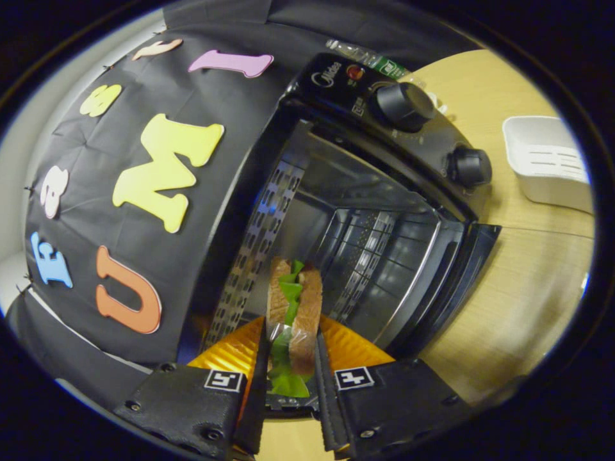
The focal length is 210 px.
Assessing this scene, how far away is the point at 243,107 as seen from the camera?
0.473 metres

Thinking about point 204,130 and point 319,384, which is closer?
point 319,384

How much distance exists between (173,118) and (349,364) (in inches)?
28.29

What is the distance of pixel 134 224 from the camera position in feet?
1.456

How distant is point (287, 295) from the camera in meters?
0.123

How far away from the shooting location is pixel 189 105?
1.437 ft

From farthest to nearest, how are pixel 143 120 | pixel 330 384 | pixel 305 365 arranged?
pixel 143 120
pixel 305 365
pixel 330 384

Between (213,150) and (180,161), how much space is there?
100mm

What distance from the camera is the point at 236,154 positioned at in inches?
19.26

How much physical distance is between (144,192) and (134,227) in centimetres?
12.4

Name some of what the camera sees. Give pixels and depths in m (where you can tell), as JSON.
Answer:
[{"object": "sandwich", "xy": [293, 314], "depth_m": 0.116}, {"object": "white tray", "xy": [546, 163]}]

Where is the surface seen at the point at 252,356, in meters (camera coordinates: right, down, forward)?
(-0.026, 0.073, 0.084)

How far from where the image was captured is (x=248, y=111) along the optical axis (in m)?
0.479

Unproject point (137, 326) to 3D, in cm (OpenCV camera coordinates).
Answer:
(-56.7, 37.7, 44.0)

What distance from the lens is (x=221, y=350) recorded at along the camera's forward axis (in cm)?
8.4

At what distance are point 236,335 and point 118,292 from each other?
673 mm

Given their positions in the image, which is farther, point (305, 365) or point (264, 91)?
point (264, 91)

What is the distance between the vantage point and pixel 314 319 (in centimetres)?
11.4
